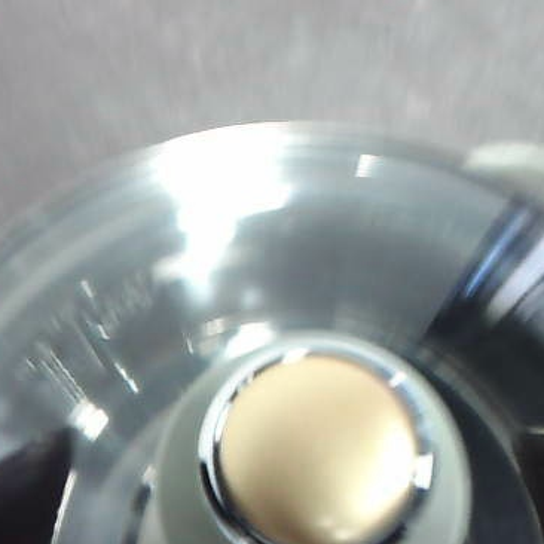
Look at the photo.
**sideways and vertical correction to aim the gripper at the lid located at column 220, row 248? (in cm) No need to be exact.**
Slide 3 cm left and 1 cm up.

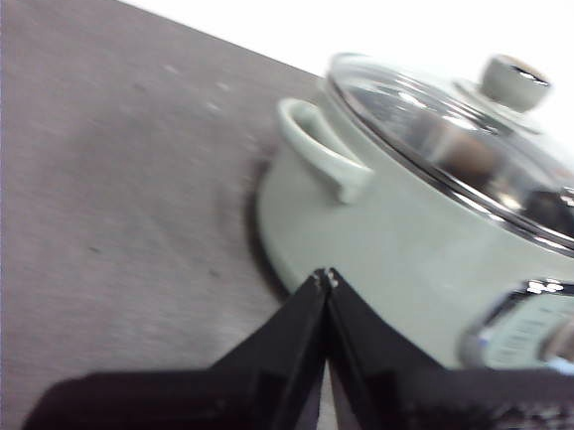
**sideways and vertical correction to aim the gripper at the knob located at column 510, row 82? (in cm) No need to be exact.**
Slide 12 cm right and 4 cm up.

